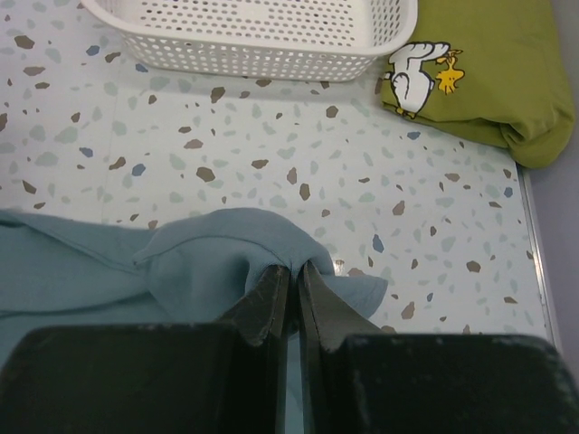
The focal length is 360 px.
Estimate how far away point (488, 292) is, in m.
0.42
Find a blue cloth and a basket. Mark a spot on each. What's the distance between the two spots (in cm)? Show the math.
Blue cloth: at (69, 271), depth: about 33.1 cm
Basket: at (330, 53), depth: about 36.3 cm
Offset across the image: about 33.2 cm
Depth offset = 36.3 - 33.1 = 3.2 cm
Total distance = sqrt(offset across the image^2 + depth offset^2) = sqrt(33.2^2 + 3.2^2) = 33.4 cm
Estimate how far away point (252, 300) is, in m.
0.10
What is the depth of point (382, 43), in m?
0.44
